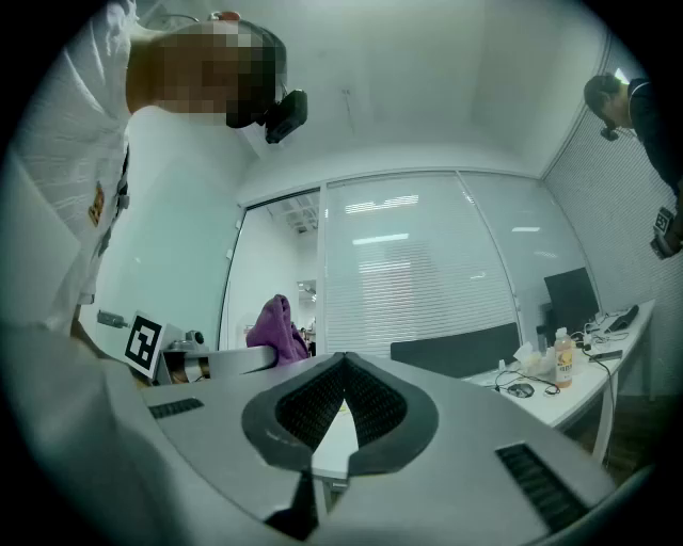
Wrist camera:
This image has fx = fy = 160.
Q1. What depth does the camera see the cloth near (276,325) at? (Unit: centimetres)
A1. 17.2 cm

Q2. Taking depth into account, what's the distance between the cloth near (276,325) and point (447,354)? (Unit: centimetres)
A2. 91.2 cm

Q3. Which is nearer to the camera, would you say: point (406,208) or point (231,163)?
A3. Point (406,208)

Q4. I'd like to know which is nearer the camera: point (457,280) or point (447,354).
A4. Point (447,354)

